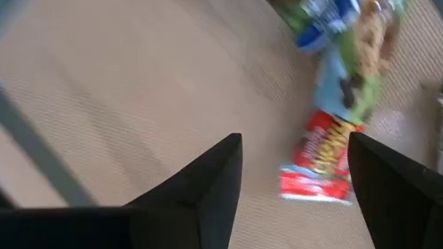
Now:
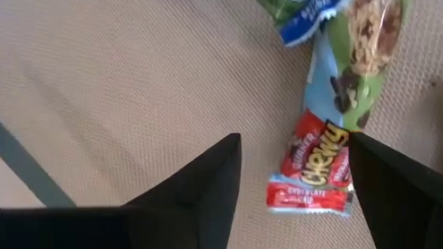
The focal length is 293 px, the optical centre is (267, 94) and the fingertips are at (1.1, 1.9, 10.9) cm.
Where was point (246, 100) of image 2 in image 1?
[261, 99]
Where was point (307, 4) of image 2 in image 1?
[319, 17]
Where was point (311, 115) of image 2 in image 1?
[320, 111]
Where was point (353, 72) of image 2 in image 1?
[358, 75]
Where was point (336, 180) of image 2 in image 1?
[340, 169]
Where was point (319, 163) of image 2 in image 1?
[327, 152]
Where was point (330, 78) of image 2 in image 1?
[339, 80]
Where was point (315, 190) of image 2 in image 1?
[322, 179]
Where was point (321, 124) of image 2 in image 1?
[329, 118]
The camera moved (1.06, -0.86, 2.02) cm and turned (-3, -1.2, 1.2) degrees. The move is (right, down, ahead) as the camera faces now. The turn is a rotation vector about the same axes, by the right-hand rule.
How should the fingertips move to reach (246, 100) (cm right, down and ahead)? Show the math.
Same point in image 1: (261, 99)
Lens distortion: small
Without the rotation = (261, 99) rotated by (3, 1.2, -1.2) degrees = (267, 84)
Parallax in x = 267 − 246 = 21 px
Pixels from centre = 267 − 267 = 0 px
Depth = (focal length × move right − pixels from centre × move ahead) / parallax = (293 × 1.06 − 0 × 2.02) / 21 = (310.58 − 0) / 21 = 310.58 / 21 = 14.8 cm
Right of the camera = (x − centre x) × depth / focal length = (246 − 267) × 14.8 / 293 = -1.1 cm
Down from the camera = (y − centre y) × depth / focal length = (100 − 94) × 14.8 / 293 = 0.3 cm
From the fingertips = (right, down, depth) − fingertips = (-1.1, 0.3, 14.8) − (1.1, 1.9, 10.9) = (-2.2, -1.6, 3.9) cm
Between the fingers? no
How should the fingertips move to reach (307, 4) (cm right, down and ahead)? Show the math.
Same point in image 1: (319, 17)
Lens distortion: small
Without the rotation = (319, 17) rotated by (3, 1.2, -1.2) degrees = (324, -1)
Parallax in x = 324 − 307 = 17 px
Pixels from centre = 324 − 267 = 57 px
Depth = (focal length × move right − pixels from centre × move ahead) / parallax = (293 × 1.06 − 57 × 2.02) / 17 = (310.58 − 115.14) / 17 = 195.44 / 17 = 11.5 cm
Right of the camera = (x − centre x) × depth / focal length = (307 − 267) × 11.5 / 293 = 1.6 cm
Down from the camera = (y − centre y) × depth / focal length = (4 − 94) × 11.5 / 293 = -3.5 cm
From the fingertips = (right, down, depth) − fingertips = (1.6, -3.5, 11.5) − (1.1, 1.9, 10.9) = (0.5, -5.4, 0.6) cm
Between the fingers? no
